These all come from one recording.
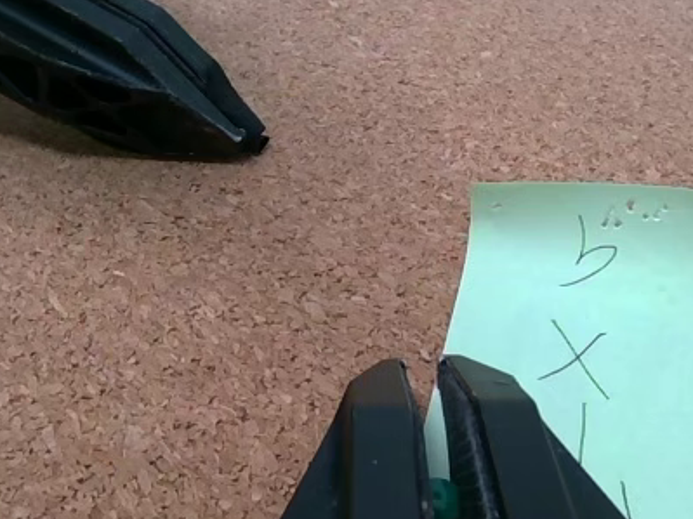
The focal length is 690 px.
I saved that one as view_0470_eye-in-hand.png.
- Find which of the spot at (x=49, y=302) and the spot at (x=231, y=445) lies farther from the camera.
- The spot at (x=49, y=302).
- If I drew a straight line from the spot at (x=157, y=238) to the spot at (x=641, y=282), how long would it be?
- About 9.1 cm.
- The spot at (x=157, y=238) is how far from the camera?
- About 13.3 cm.
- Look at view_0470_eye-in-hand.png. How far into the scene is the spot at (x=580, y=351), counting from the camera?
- About 11.1 cm.
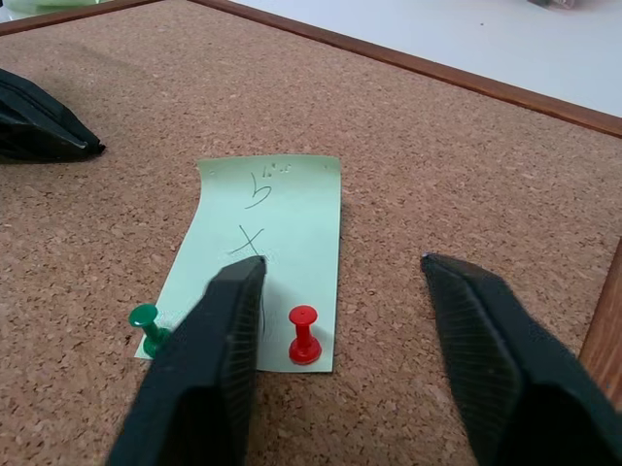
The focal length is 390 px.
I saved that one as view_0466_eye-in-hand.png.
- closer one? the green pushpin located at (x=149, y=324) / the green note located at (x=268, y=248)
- The green pushpin.
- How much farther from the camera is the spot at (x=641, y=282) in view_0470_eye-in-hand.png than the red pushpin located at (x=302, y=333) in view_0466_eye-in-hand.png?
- 3.0 cm.
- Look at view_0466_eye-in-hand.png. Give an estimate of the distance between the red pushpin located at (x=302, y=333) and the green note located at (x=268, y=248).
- About 3.6 cm.
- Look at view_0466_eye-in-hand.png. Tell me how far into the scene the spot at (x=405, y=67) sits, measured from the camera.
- About 22.8 cm.
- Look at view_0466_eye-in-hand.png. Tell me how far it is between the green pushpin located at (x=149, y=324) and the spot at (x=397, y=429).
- About 6.1 cm.
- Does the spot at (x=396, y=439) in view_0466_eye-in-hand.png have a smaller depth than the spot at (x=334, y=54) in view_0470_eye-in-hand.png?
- Yes.
